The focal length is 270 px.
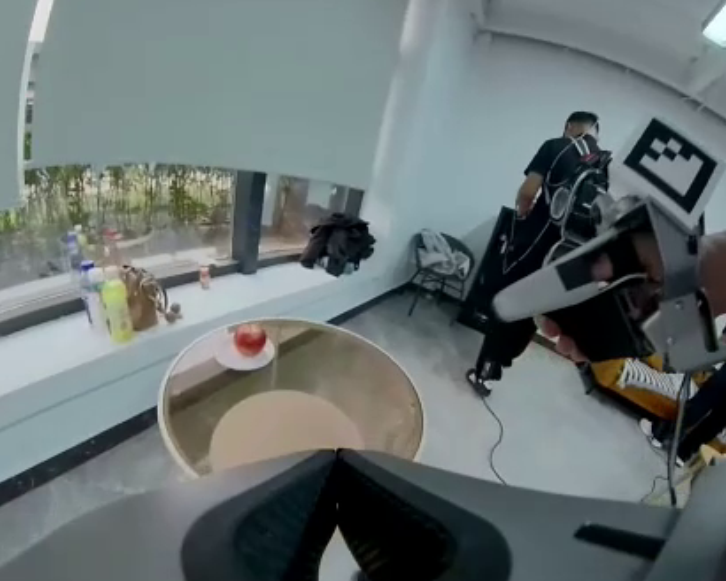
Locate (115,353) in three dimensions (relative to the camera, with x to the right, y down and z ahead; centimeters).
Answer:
(-74.4, 17.2, 60.0)

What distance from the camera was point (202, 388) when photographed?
0.53 metres

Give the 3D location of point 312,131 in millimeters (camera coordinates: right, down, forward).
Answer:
(-247, -834, 1297)

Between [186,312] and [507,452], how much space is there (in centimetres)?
165.2

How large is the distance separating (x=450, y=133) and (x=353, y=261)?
1.80 meters

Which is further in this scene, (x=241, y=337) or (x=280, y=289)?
(x=280, y=289)

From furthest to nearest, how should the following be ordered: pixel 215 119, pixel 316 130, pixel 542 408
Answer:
pixel 542 408 → pixel 316 130 → pixel 215 119

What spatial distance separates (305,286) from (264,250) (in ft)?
1.33

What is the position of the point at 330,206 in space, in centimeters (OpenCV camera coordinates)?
(-24.0, -64.0, 198.8)

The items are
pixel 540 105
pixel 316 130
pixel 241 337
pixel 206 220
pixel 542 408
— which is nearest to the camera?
pixel 241 337

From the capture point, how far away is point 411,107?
68.96 inches

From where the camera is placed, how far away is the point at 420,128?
1.86 metres

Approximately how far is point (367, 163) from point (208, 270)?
4.368ft

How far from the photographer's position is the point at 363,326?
2021mm

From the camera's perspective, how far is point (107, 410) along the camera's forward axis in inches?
23.86

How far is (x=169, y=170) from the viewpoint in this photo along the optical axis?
0.91 m

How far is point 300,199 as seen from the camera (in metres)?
1.69

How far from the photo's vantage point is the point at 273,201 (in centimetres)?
149.5

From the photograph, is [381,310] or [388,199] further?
[381,310]

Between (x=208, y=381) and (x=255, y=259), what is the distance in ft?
2.94

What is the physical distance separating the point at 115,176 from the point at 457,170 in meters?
2.83

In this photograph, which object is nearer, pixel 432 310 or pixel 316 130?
pixel 316 130

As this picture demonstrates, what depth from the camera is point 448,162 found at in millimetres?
2687
